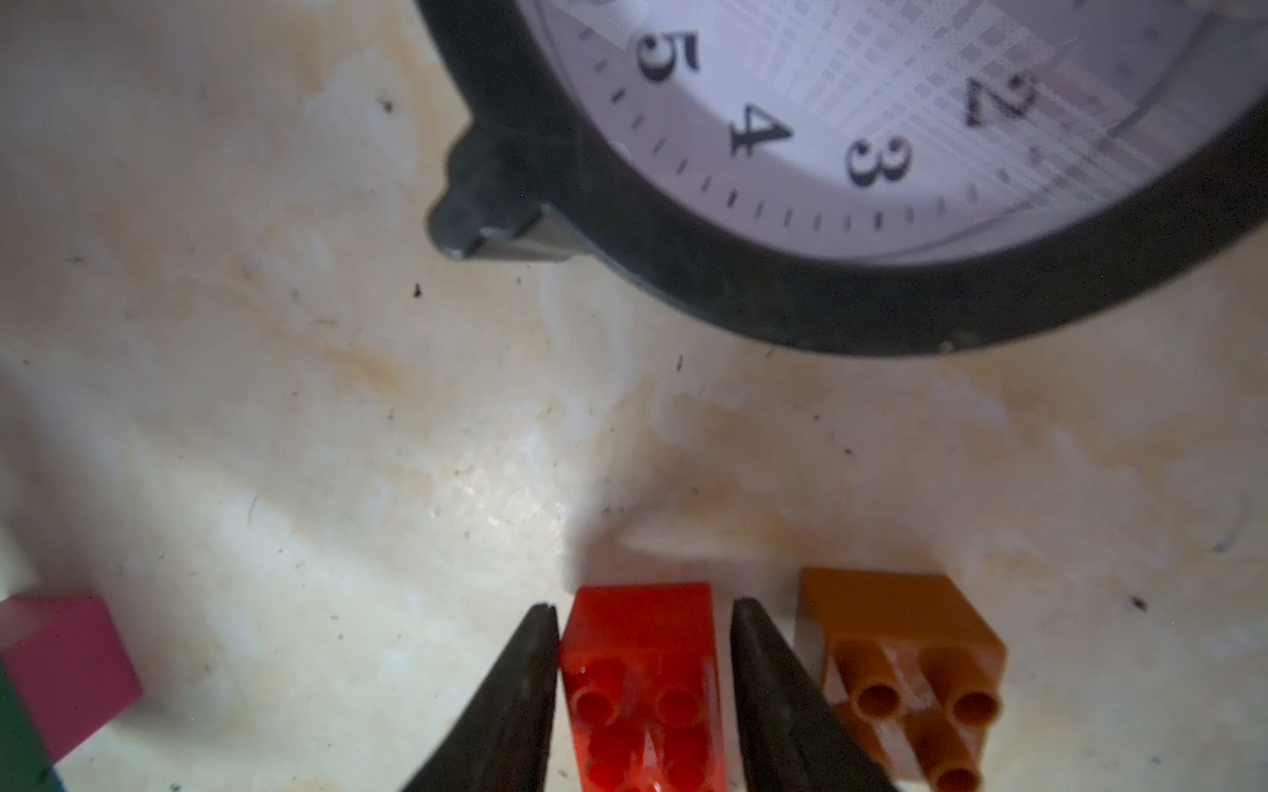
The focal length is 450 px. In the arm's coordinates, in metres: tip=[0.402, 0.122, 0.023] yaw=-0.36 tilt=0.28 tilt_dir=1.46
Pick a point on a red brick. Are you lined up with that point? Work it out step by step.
Red brick: pixel (645, 685)
Spot straight below the gripper: (639, 644)
Offset right in the image ~ 0.002 m
Offset up in the image ~ -0.002 m
Image right, in the arm's axes = (cos(yaw), sin(yaw)) = (cos(-0.36), sin(-0.36)) = (0.936, -0.352)
Image up, in the arm's axes = (-sin(yaw), cos(yaw)) = (0.352, 0.936)
Move = offset right * image right + offset up * image up = 0.002 * (0.936, -0.352) + (-0.002) * (0.352, 0.936) = (0.001, -0.003) m
Goal = tip + move = (0.402, 0.122) + (0.001, -0.003) = (0.403, 0.119) m
Distance to move = sqrt(0.001**2 + (-0.003)**2) = 0.003 m
Lined up (within 0.02 m)? 0.003 < 0.02, so yes
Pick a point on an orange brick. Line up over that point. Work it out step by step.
Orange brick: pixel (899, 637)
Spot straight below the gripper: (639, 644)
Offset right in the image ~ 0.048 m
Offset up in the image ~ 0.011 m
Image right, in the arm's axes = (cos(yaw), sin(yaw)) = (cos(-0.36), sin(-0.36)) = (0.936, -0.352)
Image up, in the arm's axes = (-sin(yaw), cos(yaw)) = (0.352, 0.936)
Move = offset right * image right + offset up * image up = 0.048 * (0.936, -0.352) + 0.011 * (0.352, 0.936) = (0.049, -0.007) m
Goal = tip + move = (0.402, 0.122) + (0.049, -0.007) = (0.451, 0.115) m
Distance to move = sqrt(0.049**2 + (-0.007)**2) = 0.049 m
Lined up already (within 0.02 m)? 0.049 >= 0.02, so no
